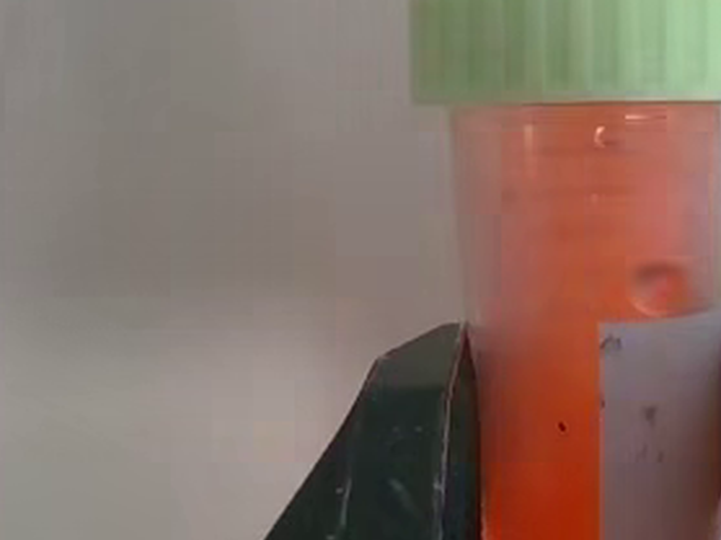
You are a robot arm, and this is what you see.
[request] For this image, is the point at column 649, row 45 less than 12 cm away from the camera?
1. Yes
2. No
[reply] 1
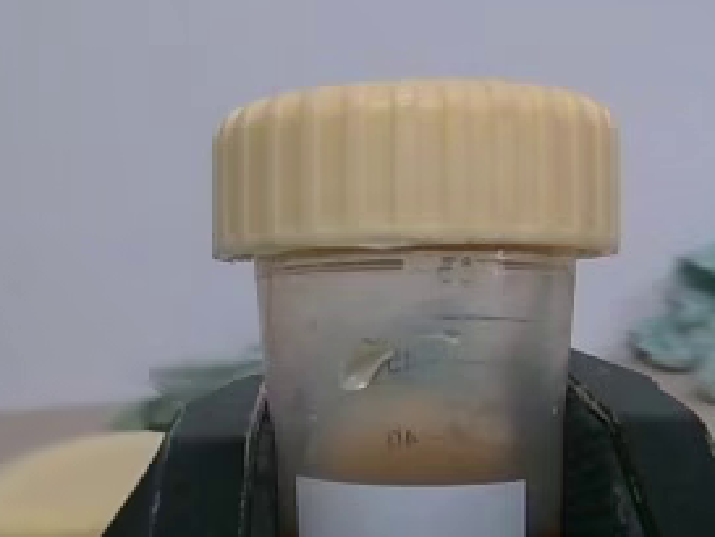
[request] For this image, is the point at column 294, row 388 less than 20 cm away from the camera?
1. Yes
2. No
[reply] 1
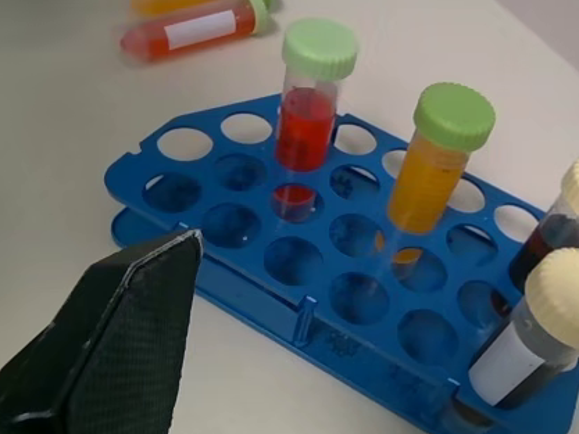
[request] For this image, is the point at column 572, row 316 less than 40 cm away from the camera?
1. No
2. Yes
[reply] 2
